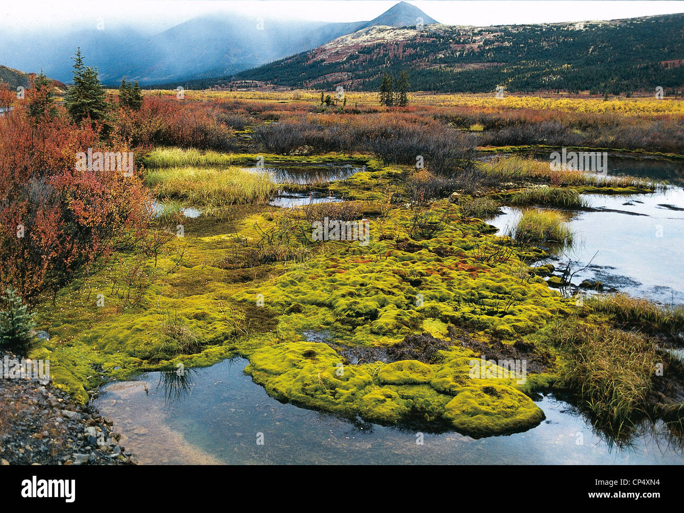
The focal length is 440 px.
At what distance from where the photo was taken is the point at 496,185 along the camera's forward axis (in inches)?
615

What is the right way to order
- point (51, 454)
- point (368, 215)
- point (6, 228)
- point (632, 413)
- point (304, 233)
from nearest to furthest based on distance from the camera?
point (51, 454) → point (632, 413) → point (6, 228) → point (304, 233) → point (368, 215)

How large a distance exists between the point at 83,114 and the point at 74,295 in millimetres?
9778

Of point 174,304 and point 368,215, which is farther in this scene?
point 368,215

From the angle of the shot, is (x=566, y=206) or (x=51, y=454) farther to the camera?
(x=566, y=206)

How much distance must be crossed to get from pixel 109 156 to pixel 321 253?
20.2 feet

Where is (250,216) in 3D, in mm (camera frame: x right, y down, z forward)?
(-2440, -1062, 11899)

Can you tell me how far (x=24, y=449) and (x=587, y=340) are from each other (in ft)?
20.4

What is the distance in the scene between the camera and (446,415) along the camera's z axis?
4.68m

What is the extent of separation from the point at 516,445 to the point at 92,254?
716 cm

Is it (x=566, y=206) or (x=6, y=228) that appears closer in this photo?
(x=6, y=228)

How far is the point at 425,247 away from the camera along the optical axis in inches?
390

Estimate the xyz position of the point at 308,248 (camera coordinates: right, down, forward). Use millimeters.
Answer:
(-716, -179, 9631)

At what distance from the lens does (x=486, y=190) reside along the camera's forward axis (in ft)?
49.6

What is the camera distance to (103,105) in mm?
14601

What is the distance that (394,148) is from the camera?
1963 cm

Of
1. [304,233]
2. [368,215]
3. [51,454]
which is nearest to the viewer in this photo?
[51,454]

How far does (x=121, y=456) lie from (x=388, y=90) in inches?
1638

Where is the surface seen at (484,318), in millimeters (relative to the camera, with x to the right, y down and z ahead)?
(2151, 935, 6706)

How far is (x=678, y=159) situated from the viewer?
2252 cm

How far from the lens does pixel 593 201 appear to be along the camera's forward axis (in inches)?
568

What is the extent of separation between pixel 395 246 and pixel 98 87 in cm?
1121

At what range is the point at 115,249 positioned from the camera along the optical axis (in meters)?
8.69
